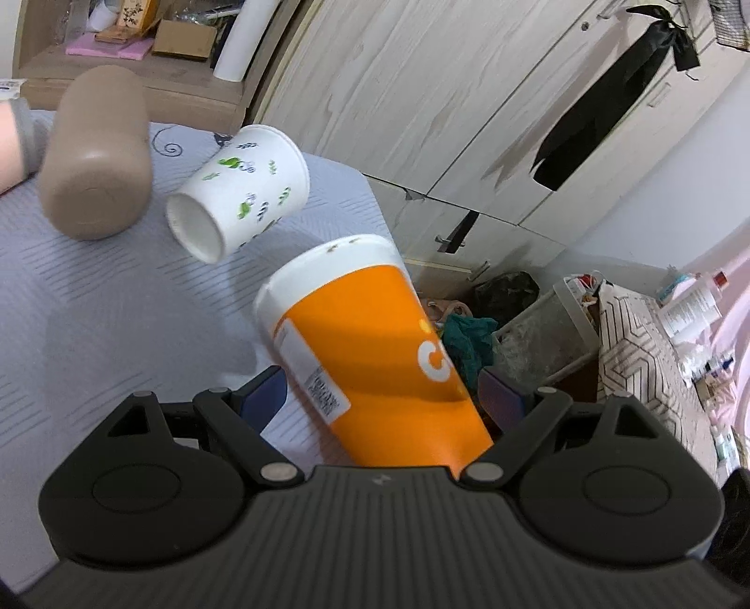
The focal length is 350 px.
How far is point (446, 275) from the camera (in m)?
1.060
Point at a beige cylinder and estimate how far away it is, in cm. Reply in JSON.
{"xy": [94, 176], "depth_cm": 12.6}
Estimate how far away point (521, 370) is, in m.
0.913
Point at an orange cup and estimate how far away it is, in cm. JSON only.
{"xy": [345, 320], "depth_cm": 14.9}
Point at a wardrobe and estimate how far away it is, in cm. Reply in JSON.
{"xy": [438, 98], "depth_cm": 53.0}
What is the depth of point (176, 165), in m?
0.229
